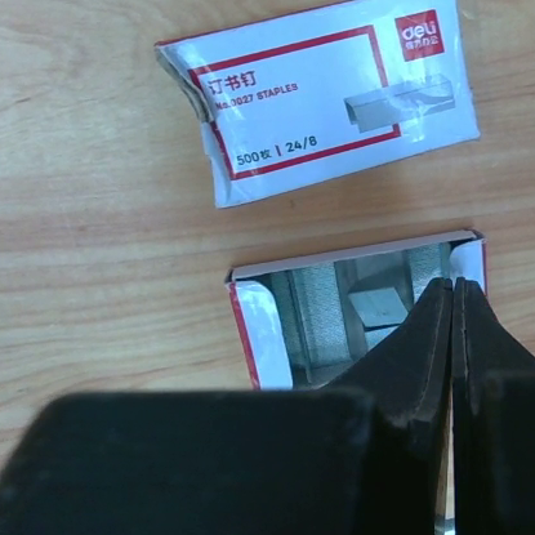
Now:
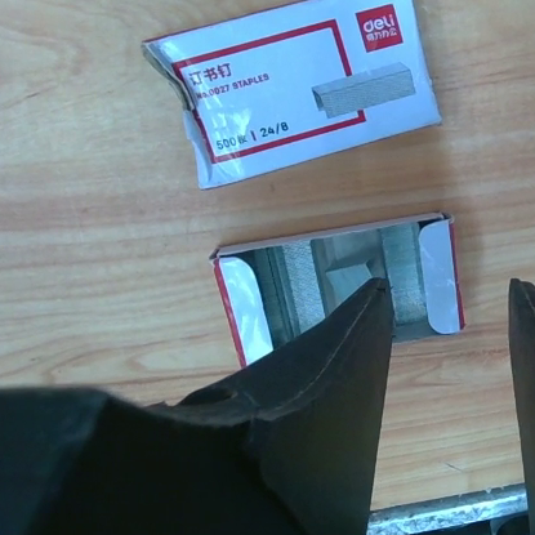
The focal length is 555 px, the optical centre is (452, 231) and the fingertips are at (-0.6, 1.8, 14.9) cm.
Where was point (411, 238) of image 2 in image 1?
[440, 258]
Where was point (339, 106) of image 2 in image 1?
[373, 119]
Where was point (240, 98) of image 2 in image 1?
[265, 109]
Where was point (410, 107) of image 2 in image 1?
[448, 121]
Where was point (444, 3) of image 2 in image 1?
[483, 8]
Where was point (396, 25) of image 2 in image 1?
[437, 32]
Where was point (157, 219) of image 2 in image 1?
[164, 238]
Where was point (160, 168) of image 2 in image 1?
[169, 182]
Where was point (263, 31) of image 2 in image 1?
[293, 36]
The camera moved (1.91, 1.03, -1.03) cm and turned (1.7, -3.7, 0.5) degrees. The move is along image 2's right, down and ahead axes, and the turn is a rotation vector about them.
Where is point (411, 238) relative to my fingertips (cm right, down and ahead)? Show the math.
Match in image 1: (440, 258)
Lens distortion: small
Without the rotation = (440, 258) rotated by (-1.7, 3.7, -0.5) degrees = (476, 275)
Shift in x = 476 - 411 = 65 px
Pixels from centre = 476 - 452 = 24 px
Depth = (focal length * move right - pixels from centre * move ahead) / shift = (555 * 1.91 - 24 * (-1.03)) / 65 = (1060.05 - (-24.72)) / 65 = 1084.77 / 65 = 16.7 cm
Right of the camera = (x - centre x) * depth / focal length = (411 - 452) * 16.7 / 555 = -1.2 cm
Down from the camera = (y - centre y) * depth / focal length = (238 - 231) * 16.7 / 555 = 0.2 cm
Offset = (right, down, depth) - fingertips = (-1.2, 0.2, 16.7) - (-0.6, 1.8, 14.9) = (-0.6, -1.6, 1.8) cm
Between the fingers? no
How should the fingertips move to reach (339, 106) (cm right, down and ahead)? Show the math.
Match in image 1: (373, 119)
Lens distortion: small
Without the rotation = (373, 119) rotated by (-1.7, 3.7, -0.5) degrees = (409, 137)
Shift in x = 409 - 339 = 70 px
Pixels from centre = 409 - 452 = -43 px
Depth = (focal length * move right - pixels from centre * move ahead) / shift = (555 * 1.91 - (-43) * (-1.03)) / 70 = (1060.05 - 44.29) / 70 = 1015.76 / 70 = 14.5 cm
Right of the camera = (x - centre x) * depth / focal length = (339 - 452) * 14.5 / 555 = -3.0 cm
Down from the camera = (y - centre y) * depth / focal length = (106 - 231) * 14.5 / 555 = -3.3 cm
Offset = (right, down, depth) - fingertips = (-3.0, -3.3, 14.5) - (-0.6, 1.8, 14.9) = (-2.4, -5.1, -0.4) cm
Between the fingers? no
